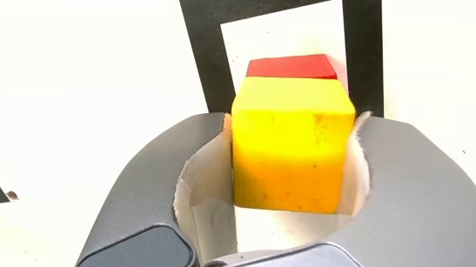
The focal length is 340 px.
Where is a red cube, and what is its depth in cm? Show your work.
Position in the image: (292, 67)
Edges: (248, 66), (332, 66)
Span in pixels = 332 - 248 = 84 px
Actual span ≈ 4.1 cm
Distance = focal length × actual span / span in pixels = 340 × 4.1 / 84 = 16.6 cm
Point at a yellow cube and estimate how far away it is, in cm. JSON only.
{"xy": [291, 143], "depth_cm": 10.5}
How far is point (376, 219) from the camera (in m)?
0.067
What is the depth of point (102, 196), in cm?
24.1
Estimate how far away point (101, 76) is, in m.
0.198
